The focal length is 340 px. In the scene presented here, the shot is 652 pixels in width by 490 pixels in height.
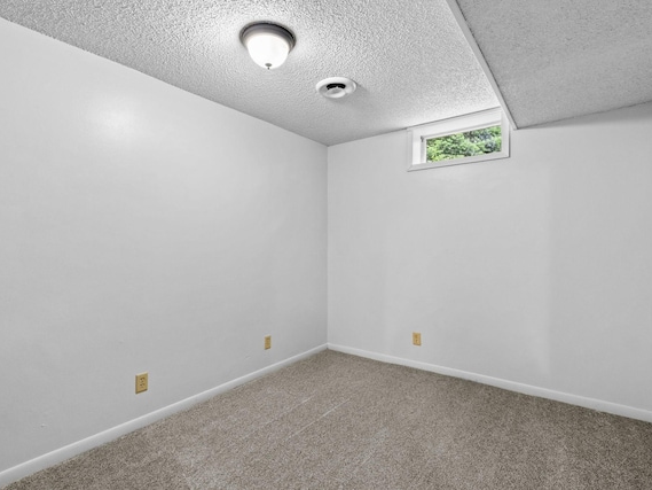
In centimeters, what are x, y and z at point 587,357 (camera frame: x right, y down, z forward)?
(177, 76, 233)

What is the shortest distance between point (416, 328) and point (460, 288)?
0.54 metres

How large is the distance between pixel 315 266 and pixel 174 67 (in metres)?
2.10

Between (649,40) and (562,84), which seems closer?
(649,40)

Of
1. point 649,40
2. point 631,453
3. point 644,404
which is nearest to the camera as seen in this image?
point 649,40

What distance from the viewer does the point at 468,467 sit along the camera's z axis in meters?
1.69

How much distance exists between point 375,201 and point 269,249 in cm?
113

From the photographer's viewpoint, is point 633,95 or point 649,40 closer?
point 649,40

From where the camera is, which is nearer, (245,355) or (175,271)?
(175,271)

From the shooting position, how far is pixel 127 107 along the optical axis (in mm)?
1999

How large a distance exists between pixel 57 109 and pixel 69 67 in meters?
0.24

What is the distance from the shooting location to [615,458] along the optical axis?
179cm

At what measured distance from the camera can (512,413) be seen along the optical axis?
223 cm

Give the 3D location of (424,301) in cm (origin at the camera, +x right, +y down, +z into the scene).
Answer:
(88, 50, 302)

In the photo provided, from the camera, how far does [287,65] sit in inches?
77.5

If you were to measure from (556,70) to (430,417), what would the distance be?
2079mm

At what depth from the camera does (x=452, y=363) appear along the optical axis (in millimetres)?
2878

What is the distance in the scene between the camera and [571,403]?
2369 mm

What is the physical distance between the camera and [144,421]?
80.7 inches

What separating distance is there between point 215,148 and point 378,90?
4.08 feet

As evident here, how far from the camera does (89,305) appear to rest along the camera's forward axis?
183 cm

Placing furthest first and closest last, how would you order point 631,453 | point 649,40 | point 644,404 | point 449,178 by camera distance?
point 449,178, point 644,404, point 631,453, point 649,40

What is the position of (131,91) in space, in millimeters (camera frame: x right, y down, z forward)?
(-1183, -931, 2013)
